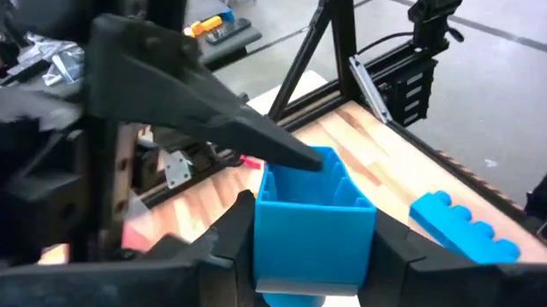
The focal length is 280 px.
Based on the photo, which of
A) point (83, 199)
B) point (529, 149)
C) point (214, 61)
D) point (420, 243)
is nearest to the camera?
point (420, 243)

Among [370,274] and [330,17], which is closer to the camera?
[370,274]

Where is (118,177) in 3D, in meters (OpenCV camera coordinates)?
(-0.064, 0.010, 0.117)

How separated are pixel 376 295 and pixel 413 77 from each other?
27.66 inches

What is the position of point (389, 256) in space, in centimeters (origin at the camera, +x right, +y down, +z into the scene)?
(2.8, 2.4, 6.6)

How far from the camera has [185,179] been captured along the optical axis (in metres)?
0.59

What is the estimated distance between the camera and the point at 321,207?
0.07 meters

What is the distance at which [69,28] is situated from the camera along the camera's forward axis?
0.09 meters

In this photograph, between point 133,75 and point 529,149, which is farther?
point 529,149

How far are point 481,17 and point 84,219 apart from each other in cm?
282.2

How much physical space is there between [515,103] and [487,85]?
8.08 inches

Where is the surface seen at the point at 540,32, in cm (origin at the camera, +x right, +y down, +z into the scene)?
(176.6, -80.0, 184.4)

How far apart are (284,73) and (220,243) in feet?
7.75

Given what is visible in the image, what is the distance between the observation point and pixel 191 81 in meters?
0.12

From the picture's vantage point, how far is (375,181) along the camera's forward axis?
1.601ft

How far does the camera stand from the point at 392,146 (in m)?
0.53

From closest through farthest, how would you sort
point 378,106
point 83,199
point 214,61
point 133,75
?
point 133,75, point 83,199, point 378,106, point 214,61

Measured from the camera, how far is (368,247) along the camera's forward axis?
0.247ft

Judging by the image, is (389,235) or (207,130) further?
(207,130)

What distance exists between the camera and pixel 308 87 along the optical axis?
0.72 m

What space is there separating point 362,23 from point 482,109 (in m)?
1.43

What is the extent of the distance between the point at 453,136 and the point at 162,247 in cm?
170.3

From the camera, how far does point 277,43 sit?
8.890 feet
